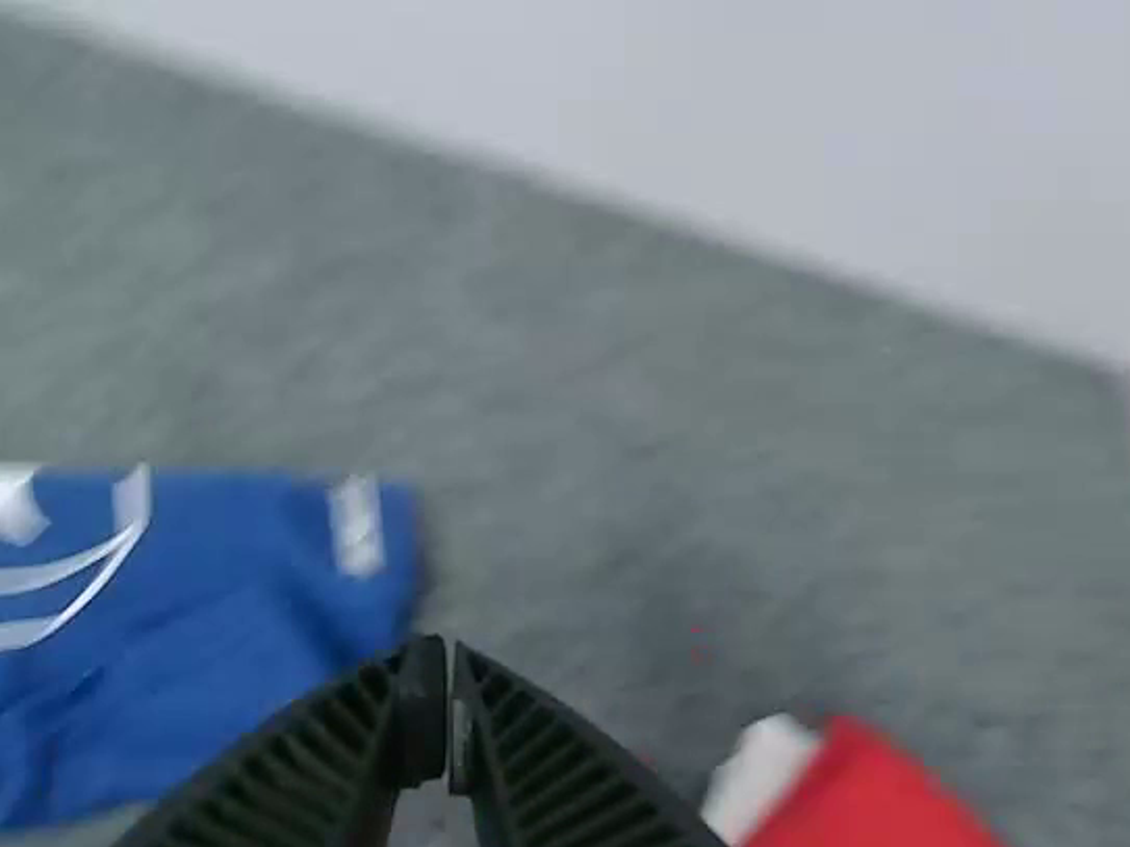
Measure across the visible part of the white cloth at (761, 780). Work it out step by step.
True span ≈ 2.6 cm
Opposite edges: (729, 756), (784, 797)
Span in pixels = √((784 − 729)² + (797 − 756)²) = 69 px
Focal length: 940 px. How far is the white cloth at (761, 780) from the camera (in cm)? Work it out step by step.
Distance from the camera = focal length × true span ÷ span in pixels = 940 × 2.6 ÷ 69 = 35.4 cm
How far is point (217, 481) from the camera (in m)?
0.374
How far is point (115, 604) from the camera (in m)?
0.344
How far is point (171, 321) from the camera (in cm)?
40.3
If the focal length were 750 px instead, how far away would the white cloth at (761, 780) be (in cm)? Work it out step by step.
Distance from the camera = focal length × true span ÷ span in pixels = 750 × 2.6 ÷ 69 = 28.3 cm
